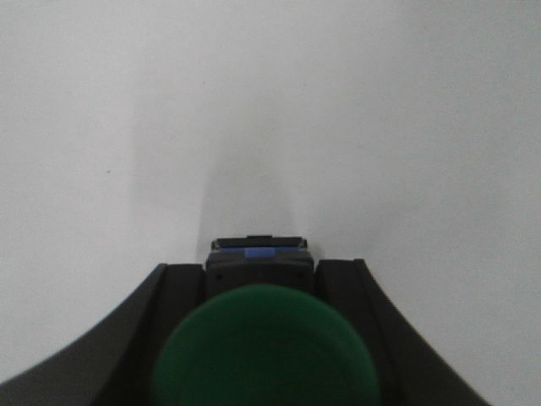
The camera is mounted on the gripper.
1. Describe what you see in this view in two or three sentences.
A plain, pale grey-white surface fills most of the view, with a few tiny dark specks and soft shadows on it. At the bottom are dark gripper parts, with a dark item bearing a small blue patch between them. A blurry, rounded green object is in front of them, close to the camera.
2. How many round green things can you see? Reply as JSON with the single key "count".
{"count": 1}
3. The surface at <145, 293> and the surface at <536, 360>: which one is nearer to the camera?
The surface at <145, 293> sits closer.
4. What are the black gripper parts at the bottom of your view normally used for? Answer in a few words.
Grasping and holding objects
